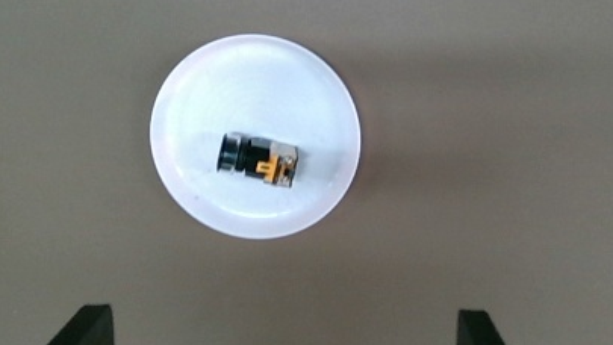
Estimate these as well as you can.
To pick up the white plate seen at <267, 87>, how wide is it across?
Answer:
Around 18 centimeters.
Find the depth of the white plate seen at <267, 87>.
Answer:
Around 51 centimeters.
